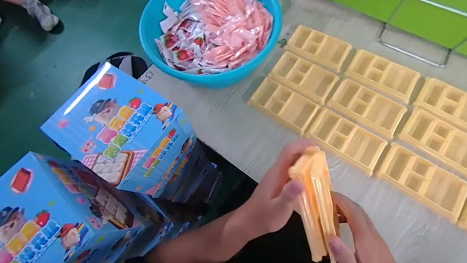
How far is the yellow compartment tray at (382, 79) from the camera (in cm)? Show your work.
Opposite edges: (351, 60), (413, 88)
True size ≈ 15.2 cm
Apparent size = sqrt((413 - 351)^2 + (88 - 60)^2) = 68 px
Focal length ≈ 220 px
Distance from the camera = focal length * true size / apparent size = 220 * 15.2 / 68 = 49.2 cm
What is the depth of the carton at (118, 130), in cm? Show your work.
Opposite edges: (71, 95), (180, 170)
True size ≈ 24.8 cm
Apparent size = sqrt((180 - 71)^2 + (170 - 95)^2) = 132 px
Distance from the camera = focal length * true size / apparent size = 220 * 24.8 / 132 = 41.3 cm
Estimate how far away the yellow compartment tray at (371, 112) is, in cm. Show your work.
Opposite edges: (335, 90), (398, 123)
True size ≈ 15.2 cm
Apparent size = sqrt((398 - 335)^2 + (123 - 90)^2) = 71 px
Distance from the camera = focal length * true size / apparent size = 220 * 15.2 / 71 = 47.1 cm
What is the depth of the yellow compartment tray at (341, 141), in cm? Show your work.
Opposite edges: (315, 119), (378, 158)
True size ≈ 14.8 cm
Apparent size = sqrt((378 - 315)^2 + (158 - 119)^2) = 74 px
Distance from the camera = focal length * true size / apparent size = 220 * 14.8 / 74 = 44.0 cm
